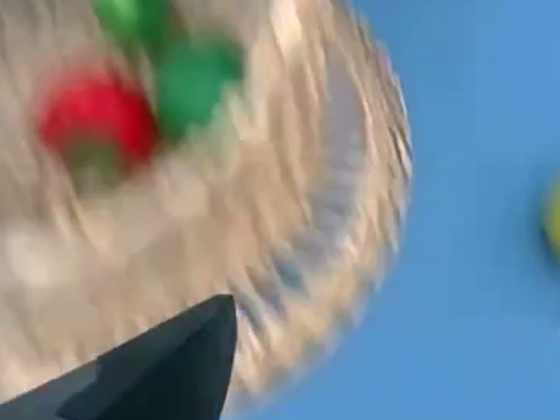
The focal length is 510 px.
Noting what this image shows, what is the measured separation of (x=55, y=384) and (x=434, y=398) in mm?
290

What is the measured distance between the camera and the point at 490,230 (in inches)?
13.54

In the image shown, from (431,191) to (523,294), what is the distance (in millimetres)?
96

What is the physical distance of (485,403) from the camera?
30.7 cm

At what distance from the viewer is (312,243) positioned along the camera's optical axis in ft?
1.14

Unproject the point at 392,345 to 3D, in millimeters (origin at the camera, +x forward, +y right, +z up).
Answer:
(325, 74, -89)

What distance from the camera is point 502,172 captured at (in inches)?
14.05

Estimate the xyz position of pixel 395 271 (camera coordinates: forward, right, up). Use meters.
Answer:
(0.341, 0.080, -0.042)

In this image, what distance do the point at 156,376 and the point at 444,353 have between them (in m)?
0.29

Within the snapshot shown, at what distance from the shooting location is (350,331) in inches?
13.01

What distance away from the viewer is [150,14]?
1.204 feet

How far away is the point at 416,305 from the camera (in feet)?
1.09

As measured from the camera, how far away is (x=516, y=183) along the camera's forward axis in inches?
13.91

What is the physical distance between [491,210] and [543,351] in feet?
0.34

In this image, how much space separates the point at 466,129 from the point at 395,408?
8.13 inches

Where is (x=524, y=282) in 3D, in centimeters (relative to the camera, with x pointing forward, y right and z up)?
(33.0, 16.9, -5.0)

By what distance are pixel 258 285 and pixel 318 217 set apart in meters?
0.06

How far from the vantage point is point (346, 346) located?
327 mm
